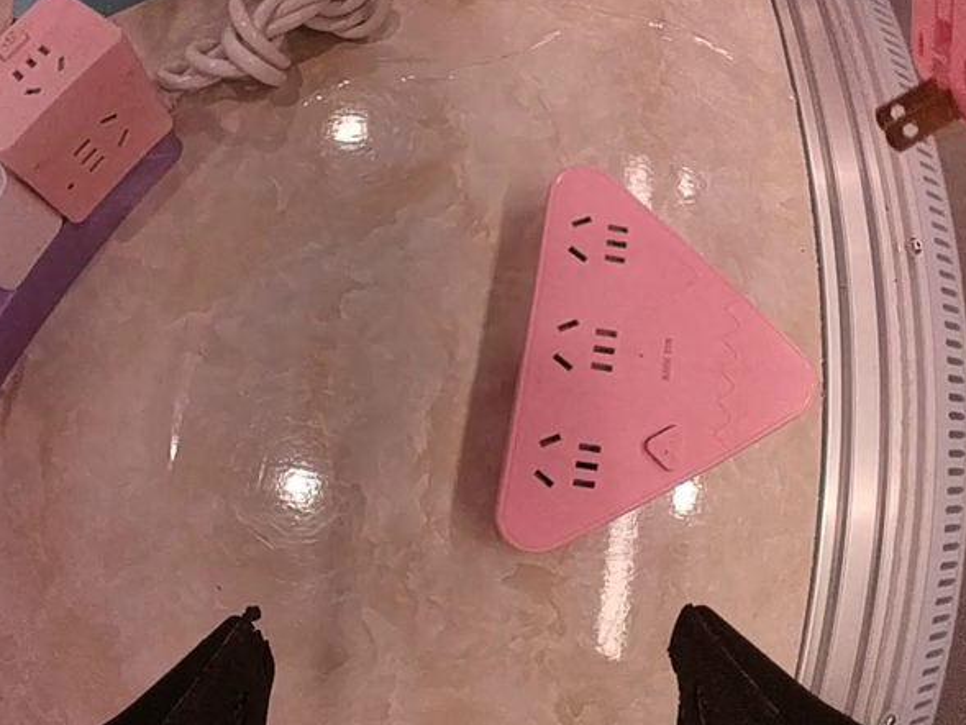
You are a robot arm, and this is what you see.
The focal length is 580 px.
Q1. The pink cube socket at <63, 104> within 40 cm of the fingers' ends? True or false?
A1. True.

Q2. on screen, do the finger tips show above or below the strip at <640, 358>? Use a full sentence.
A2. The finger tips appear below the strip at <640, 358> in the 2D image.

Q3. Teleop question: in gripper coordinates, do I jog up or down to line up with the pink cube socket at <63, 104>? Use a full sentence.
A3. For pointing at the pink cube socket at <63, 104>, the required vertical shift in the gripper frame is up.

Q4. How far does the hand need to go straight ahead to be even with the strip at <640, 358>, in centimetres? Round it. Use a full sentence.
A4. Counting only the direction the gripper points, the strip at <640, 358> is ahead of the jaw tips by 12 cm.

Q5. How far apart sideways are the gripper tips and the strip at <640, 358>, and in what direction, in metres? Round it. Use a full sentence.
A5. Compared with the fingertips, the strip at <640, 358> sits off to the side by 0.06 m right.

